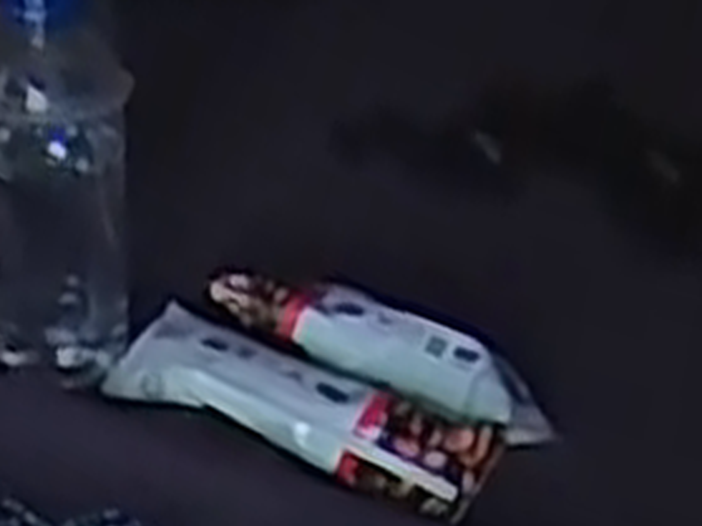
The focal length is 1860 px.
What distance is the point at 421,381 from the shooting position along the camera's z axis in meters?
0.73

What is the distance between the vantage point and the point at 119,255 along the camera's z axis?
2.507ft

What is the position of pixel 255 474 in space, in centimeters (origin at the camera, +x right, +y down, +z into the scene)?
(-3.5, 7.8, 68.8)

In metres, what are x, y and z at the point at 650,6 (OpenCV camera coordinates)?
(0.206, -0.178, 1.333)

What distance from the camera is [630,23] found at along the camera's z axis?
135.5cm

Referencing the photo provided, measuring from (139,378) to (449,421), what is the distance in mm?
128

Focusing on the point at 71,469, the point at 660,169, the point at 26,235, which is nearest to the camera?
the point at 71,469

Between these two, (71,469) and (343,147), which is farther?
(343,147)

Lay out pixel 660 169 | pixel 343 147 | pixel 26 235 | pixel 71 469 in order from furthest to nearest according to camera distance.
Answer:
pixel 343 147
pixel 660 169
pixel 26 235
pixel 71 469

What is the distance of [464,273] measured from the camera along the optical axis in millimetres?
960

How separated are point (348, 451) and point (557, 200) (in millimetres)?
236

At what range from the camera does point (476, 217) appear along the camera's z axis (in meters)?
0.92

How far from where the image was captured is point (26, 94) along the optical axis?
67.3cm

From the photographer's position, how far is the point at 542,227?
0.90m

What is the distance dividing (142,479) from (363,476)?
83 millimetres

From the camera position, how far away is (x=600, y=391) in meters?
0.97

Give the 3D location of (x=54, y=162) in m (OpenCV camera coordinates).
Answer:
(-0.117, -0.040, 0.733)

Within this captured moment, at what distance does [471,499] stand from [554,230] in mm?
252

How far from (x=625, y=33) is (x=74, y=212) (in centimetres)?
70.6

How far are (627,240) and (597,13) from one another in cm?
48.9

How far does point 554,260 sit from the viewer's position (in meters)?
0.91

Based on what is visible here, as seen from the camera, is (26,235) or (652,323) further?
(652,323)

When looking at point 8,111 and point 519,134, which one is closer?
point 8,111
